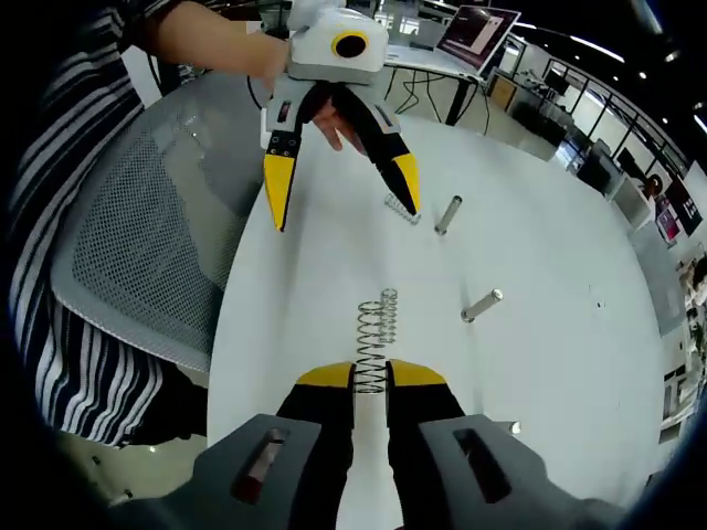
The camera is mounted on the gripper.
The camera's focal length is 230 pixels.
The point at <413, 140> and the point at <337, 258>: which of them is farther from the lens?

The farther one is the point at <413, 140>.

Camera distance of the point at <545, 371> (cm)? Round it.

The point at <545, 371> sits about 20 cm away.

The point at <502, 244>: more than 13 cm from the lens or not? Write 1 for yes and 0 for no.

1

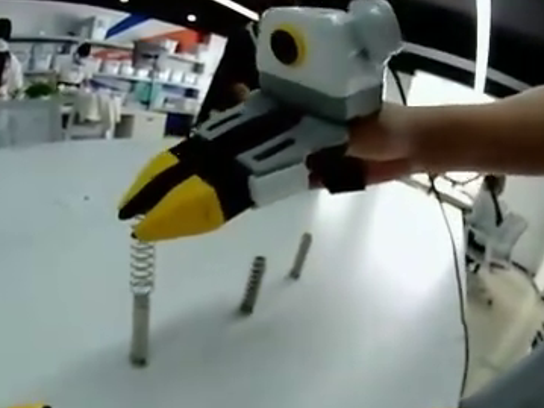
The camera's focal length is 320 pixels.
The point at <75, 78> and the point at <306, 204>: which of them is farther from the lens?

The farther one is the point at <75, 78>.

Camera distance of the point at <418, 50> (cm)? Round it.

The point at <418, 50> sits about 427 cm away.

The point at <2, 332>: more than 10 cm from the lens or not? Write 1 for yes and 0 for no.

1

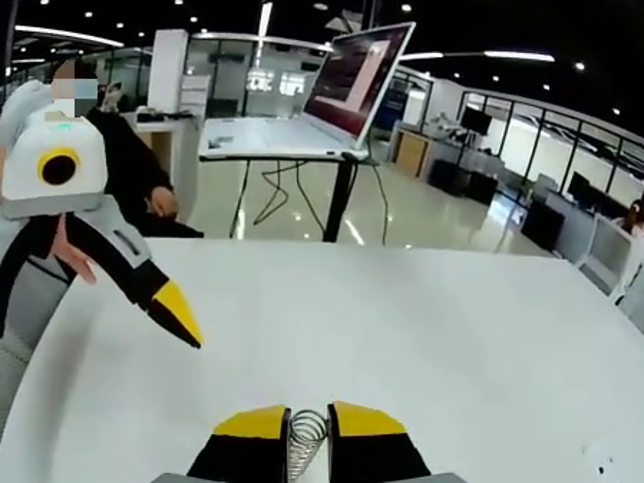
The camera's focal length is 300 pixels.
The point at <245, 417> and the point at <101, 52>: which of them is farther from the lens?

The farther one is the point at <101, 52>.

Camera distance of the point at <52, 351> (cm)? Round it.

The point at <52, 351> sits about 20 cm away.

The point at <452, 95>: more than 300 cm from the lens or not? Write 1 for yes and 0 for no.

1

